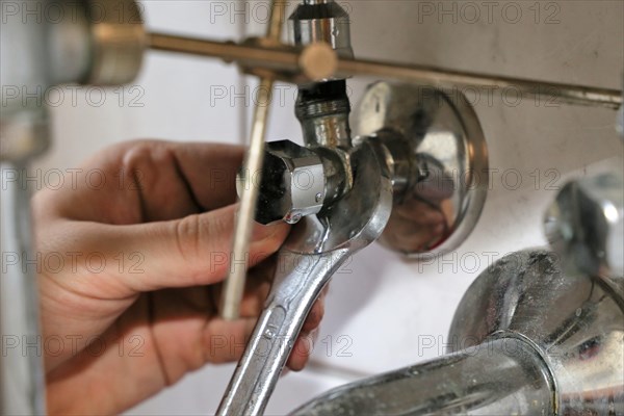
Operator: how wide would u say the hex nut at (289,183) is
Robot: 2.4 cm wide.
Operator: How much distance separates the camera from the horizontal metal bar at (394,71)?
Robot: About 37.0 cm from the camera.
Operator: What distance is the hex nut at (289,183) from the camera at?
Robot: The depth is 41.9 cm.
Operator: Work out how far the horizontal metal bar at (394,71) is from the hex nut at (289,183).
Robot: They're about 6.5 cm apart.
